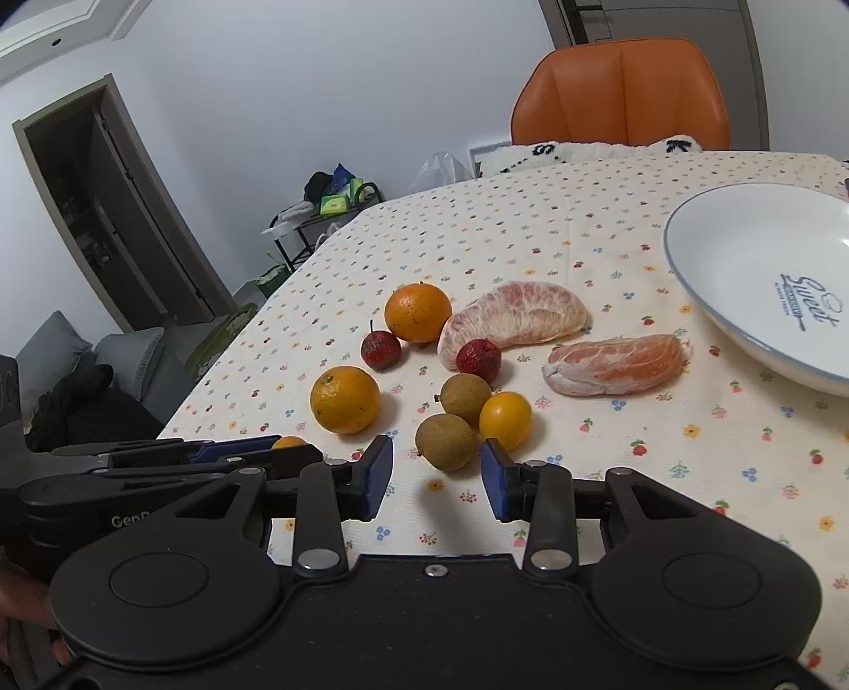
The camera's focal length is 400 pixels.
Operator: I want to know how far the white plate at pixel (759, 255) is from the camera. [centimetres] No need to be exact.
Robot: 19 cm
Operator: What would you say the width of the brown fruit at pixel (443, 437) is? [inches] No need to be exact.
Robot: 1 in
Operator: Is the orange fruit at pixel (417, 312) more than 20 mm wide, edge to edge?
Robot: yep
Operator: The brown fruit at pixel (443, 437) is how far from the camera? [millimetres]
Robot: 169 mm
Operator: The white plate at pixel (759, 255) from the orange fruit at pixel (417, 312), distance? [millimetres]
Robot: 236 mm
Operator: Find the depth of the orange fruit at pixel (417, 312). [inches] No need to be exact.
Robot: 9 in
